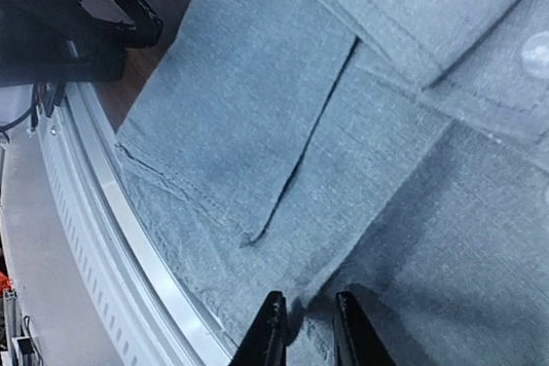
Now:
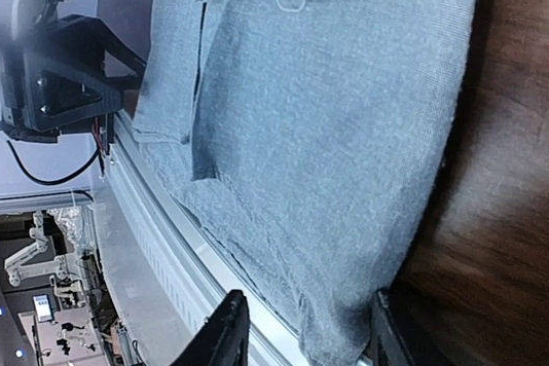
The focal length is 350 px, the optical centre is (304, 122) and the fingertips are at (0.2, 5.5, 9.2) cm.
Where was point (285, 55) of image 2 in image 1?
[509, 248]
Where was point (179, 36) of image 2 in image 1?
[252, 64]
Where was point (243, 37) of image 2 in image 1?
[443, 183]
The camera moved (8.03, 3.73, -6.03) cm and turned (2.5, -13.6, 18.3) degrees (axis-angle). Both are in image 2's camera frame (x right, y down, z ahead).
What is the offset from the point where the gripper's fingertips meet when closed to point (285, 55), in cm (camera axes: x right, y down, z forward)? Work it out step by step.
In image 1: (509, 248)
Lens distortion: too large to triangulate
Estimated depth: about 11.6 cm
Right of the camera = (x - centre x) * depth / focal length = (285 - 304) * 11.6 / 350 = -0.6 cm
Down from the camera = (y - centre y) * depth / focal length = (55 - 122) * 11.6 / 350 = -2.2 cm
From the fingertips = (right, down, depth) - fingertips = (-0.6, -2.2, 11.6) - (0.2, 5.5, 9.2) = (-0.8, -7.7, 2.4) cm
Between the fingers? no
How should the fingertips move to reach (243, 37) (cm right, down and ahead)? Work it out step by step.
In image 1: (443, 183)
Lens distortion: small
With the camera's turn undone = (443, 183) rotated by (-2.5, 13.6, -18.3) degrees = (569, 140)
Shift in x = 569 - 243 = 326 px
Pixels from centre = 569 - 304 = 265 px
Depth = (focal length * move right - pixels from centre * move ahead) / shift = (350 * 8.03 - 265 * (-6.03)) / 326 = (2810.5 - (-1597.95)) / 326 = 4408.45 / 326 = 13.5 cm
Right of the camera = (x - centre x) * depth / focal length = (243 - 304) * 13.5 / 350 = -2.4 cm
Down from the camera = (y - centre y) * depth / focal length = (37 - 122) * 13.5 / 350 = -3.3 cm
From the fingertips = (right, down, depth) - fingertips = (-2.4, -3.3, 13.5) - (0.2, 5.5, 9.2) = (-2.6, -8.8, 4.3) cm
Between the fingers? no
